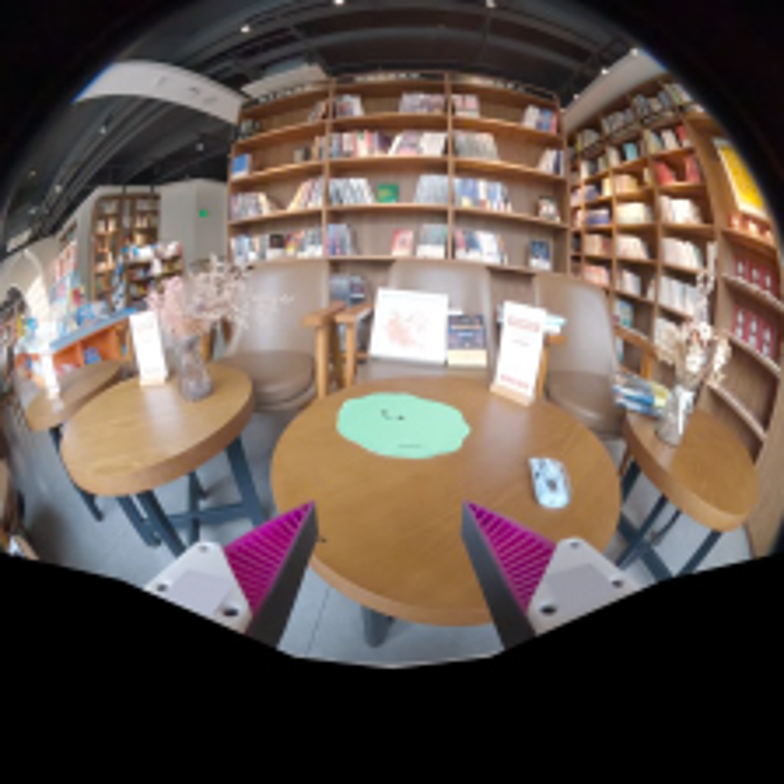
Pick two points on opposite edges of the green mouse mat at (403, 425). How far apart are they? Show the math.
Physical size: about 24.3 cm
Edge pixels: (337, 425), (467, 425)
Size in pixels = 467 - 337 = 130 px
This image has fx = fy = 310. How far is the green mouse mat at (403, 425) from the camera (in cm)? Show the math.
Distance from the camera = focal length * physical size / size in pixels = 310 * 24.3 / 130 = 57.9 cm
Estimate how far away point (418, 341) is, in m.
1.203
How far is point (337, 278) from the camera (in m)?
2.203
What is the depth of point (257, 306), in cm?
131.9
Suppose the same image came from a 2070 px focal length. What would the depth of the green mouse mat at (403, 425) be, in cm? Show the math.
Distance from the camera = focal length * physical size / size in pixels = 2070 * 24.3 / 130 = 386.9 cm
